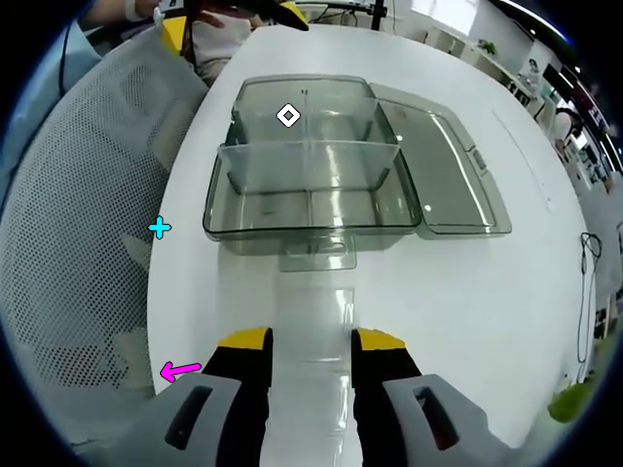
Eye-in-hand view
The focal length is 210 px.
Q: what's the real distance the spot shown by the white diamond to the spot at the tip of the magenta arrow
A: 26.4 centimeters
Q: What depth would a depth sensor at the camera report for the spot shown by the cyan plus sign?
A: 14.2 centimeters
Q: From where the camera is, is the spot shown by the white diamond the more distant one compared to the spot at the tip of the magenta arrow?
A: yep
